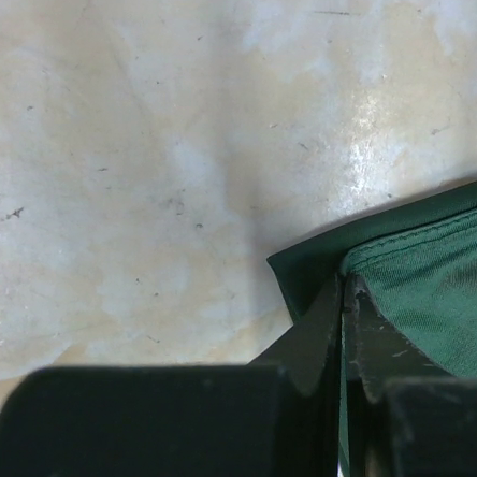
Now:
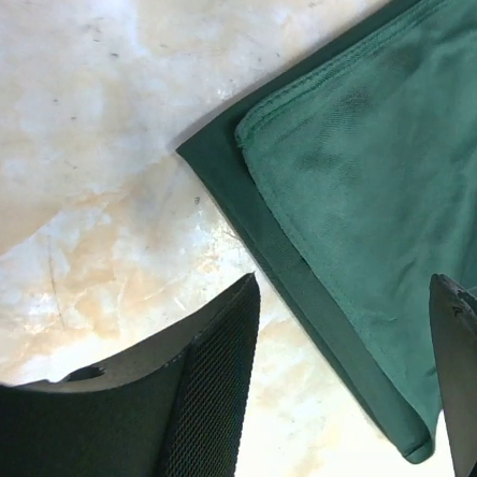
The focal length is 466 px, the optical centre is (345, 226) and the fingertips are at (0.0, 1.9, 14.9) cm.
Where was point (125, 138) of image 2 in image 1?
[210, 306]
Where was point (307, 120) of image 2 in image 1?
[422, 272]
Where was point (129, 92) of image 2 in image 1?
[214, 261]
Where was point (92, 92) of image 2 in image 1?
[175, 266]
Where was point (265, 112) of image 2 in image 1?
[372, 253]
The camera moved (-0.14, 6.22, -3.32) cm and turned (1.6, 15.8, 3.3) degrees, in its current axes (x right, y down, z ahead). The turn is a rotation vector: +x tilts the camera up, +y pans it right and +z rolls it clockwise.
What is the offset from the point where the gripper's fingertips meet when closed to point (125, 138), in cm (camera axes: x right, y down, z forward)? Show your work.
In image 1: (210, 306)
Lens distortion: small
Corrected for the turn = (210, 306) rotated by (-1.6, -15.8, -3.3) degrees = (59, 344)
Disparity in y = 344 - 138 = 206 px
Pixels from centre = 344 - 226 = 118 px
Depth = (focal length * move down - pixels from centre * move ahead) / disparity = (466 * 6.22 - 118 * (-3.32)) / 206 = (2898.52 - (-391.76)) / 206 = 3290.28 / 206 = 16.0 cm
Right of the camera = (x - centre x) * depth / focal length = (125 - 345) * 16.0 / 466 = -7.6 cm
Down from the camera = (y - centre y) * depth / focal length = (138 - 226) * 16.0 / 466 = -3.0 cm
Offset = (right, down, depth) - fingertips = (-7.6, -3.0, 16.0) - (0.0, 1.9, 14.9) = (-7.6, -4.9, 1.1) cm
Between the fingers? no
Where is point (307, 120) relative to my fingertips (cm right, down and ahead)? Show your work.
In image 1: (422, 272)
Lens distortion: small
Corrected for the turn = (422, 272) rotated by (-1.6, -15.8, -3.3) degrees = (296, 284)
Disparity in y = 284 - 120 = 164 px
Pixels from centre = 284 - 226 = 58 px
Depth = (focal length * move down - pixels from centre * move ahead) / disparity = (466 * 6.22 - 58 * (-3.32)) / 164 = (2898.52 - (-192.56)) / 164 = 3091.08 / 164 = 18.8 cm
Right of the camera = (x - centre x) * depth / focal length = (307 - 345) * 18.8 / 466 = -1.5 cm
Down from the camera = (y - centre y) * depth / focal length = (120 - 226) * 18.8 / 466 = -4.3 cm
Offset = (right, down, depth) - fingertips = (-1.5, -4.3, 18.8) - (0.0, 1.9, 14.9) = (-1.5, -6.2, 3.9) cm
Between the fingers? no
